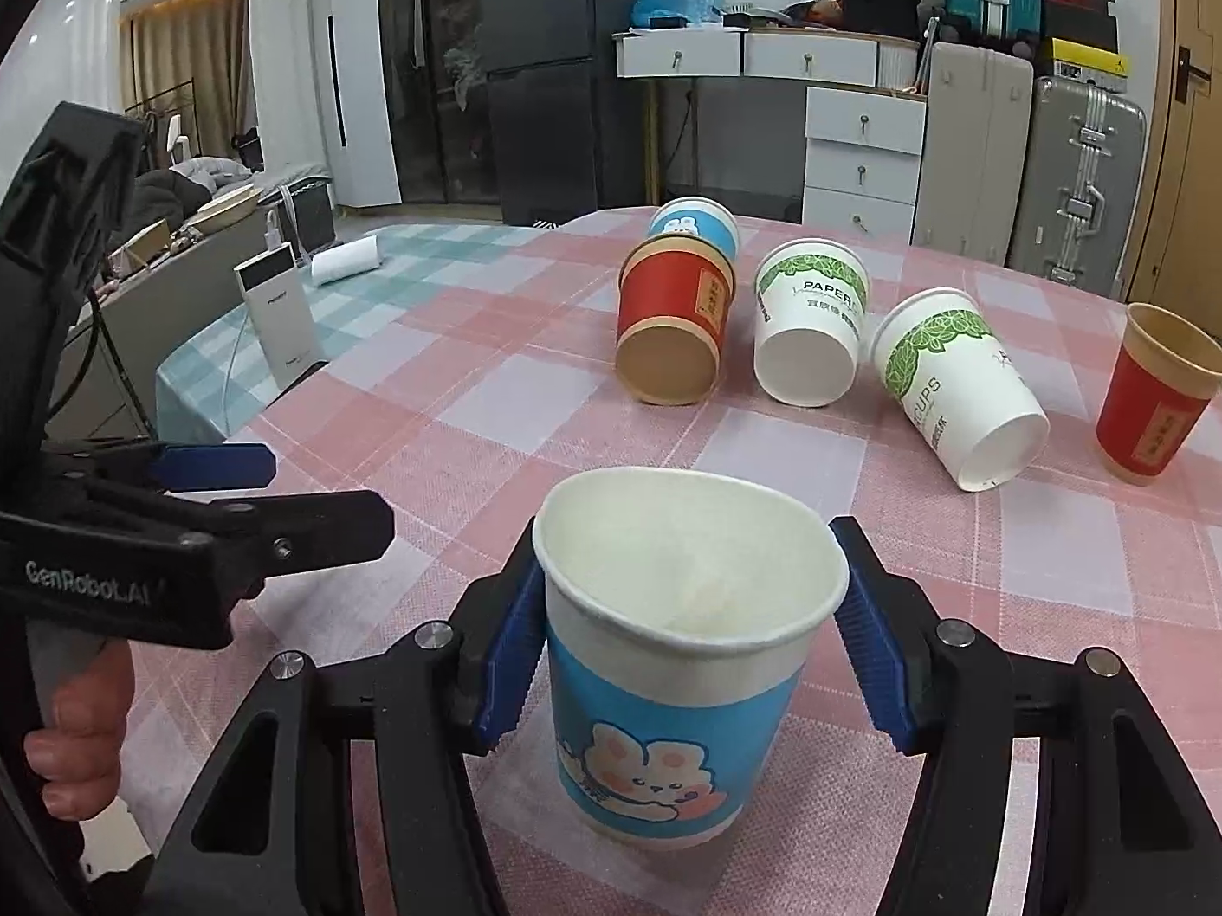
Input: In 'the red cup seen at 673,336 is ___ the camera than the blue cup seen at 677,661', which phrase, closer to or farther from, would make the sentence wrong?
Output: Closer to
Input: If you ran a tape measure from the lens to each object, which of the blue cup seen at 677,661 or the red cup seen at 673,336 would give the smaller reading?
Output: The blue cup
